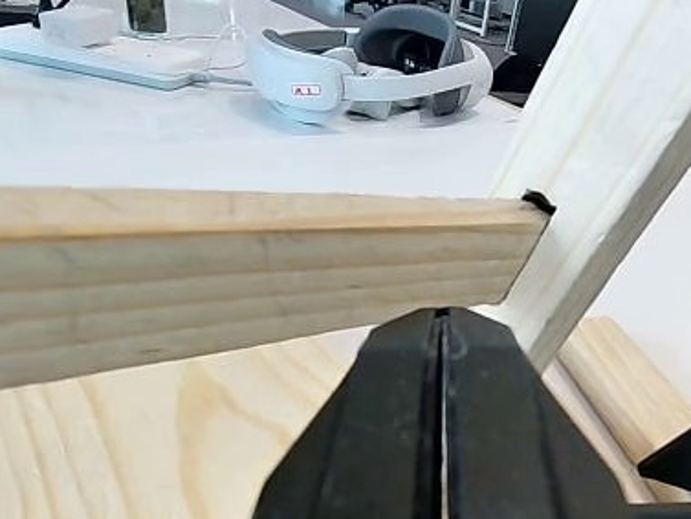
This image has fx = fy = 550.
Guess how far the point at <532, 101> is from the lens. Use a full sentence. The point at <532, 101> is at a depth of 4.9 in.
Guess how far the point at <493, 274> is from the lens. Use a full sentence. The point at <493, 274> is at a depth of 4.7 in.
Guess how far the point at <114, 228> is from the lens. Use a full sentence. The point at <114, 228> is at a depth of 2.8 in.
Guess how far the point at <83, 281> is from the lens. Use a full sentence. The point at <83, 281> is at a depth of 2.9 in.
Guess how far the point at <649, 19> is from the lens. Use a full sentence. The point at <649, 19> is at a depth of 4.0 in.
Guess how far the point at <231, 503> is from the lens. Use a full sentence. The point at <231, 503> is at a depth of 7.3 in.
